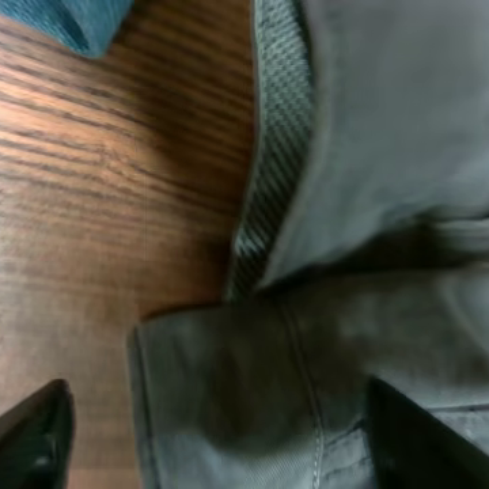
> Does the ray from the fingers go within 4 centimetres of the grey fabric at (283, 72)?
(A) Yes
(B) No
(B)
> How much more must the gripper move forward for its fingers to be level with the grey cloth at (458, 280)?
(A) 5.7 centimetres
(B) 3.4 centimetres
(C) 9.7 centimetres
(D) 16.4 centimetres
(B)
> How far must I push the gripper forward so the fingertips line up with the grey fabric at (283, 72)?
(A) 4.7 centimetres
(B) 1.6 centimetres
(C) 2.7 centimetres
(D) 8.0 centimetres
(C)
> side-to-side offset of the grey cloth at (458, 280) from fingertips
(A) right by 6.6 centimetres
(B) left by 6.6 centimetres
(A)
